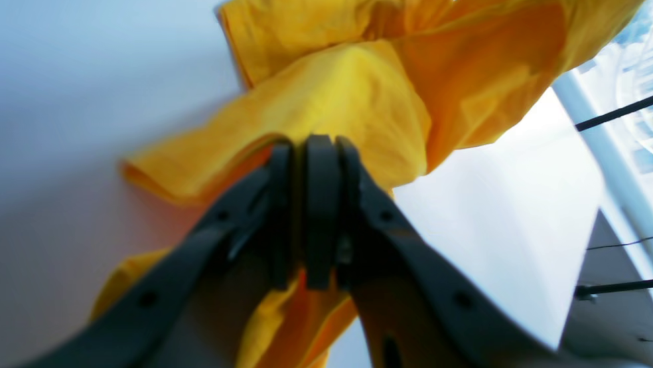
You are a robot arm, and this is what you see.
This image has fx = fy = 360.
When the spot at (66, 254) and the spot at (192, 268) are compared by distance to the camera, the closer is the spot at (192, 268).
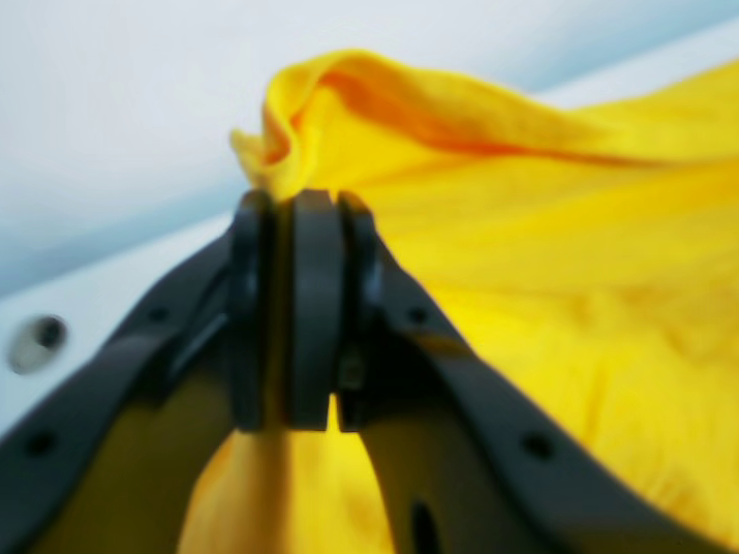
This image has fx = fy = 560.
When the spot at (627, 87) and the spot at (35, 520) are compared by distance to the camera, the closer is the spot at (35, 520).
